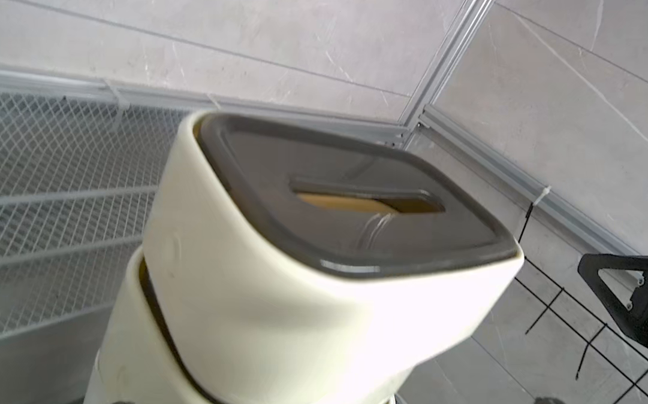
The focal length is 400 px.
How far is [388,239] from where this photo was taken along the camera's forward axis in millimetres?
170

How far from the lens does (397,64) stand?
68.1 centimetres

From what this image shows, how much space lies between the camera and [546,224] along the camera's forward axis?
683 millimetres

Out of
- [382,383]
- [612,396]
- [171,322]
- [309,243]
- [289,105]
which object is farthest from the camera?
[612,396]

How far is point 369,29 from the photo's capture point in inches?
22.55

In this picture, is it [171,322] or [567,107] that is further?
[567,107]

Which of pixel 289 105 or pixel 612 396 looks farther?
pixel 612 396

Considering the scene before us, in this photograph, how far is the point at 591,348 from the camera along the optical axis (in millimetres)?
653

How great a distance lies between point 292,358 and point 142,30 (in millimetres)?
336

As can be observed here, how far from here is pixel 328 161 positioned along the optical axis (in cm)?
21.3

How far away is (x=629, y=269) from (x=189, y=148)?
0.318 meters

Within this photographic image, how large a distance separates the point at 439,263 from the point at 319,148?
0.285 feet

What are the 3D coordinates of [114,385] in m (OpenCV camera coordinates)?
(-0.101, 0.083, 0.199)

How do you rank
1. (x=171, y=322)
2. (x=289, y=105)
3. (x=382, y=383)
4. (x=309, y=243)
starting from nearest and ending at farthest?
(x=309, y=243)
(x=171, y=322)
(x=382, y=383)
(x=289, y=105)

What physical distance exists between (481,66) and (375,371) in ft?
2.236

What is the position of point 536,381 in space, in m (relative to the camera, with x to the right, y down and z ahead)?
(0.383, 0.301, 0.713)

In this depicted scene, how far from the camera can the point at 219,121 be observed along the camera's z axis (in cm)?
17.8

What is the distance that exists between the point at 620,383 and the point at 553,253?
21.3 cm

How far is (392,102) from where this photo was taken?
74.8 cm

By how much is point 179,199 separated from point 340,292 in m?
0.069

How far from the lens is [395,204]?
0.228 m

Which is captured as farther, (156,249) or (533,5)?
(533,5)

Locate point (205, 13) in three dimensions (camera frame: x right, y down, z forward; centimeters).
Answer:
(-11.6, -17.4, 39.9)
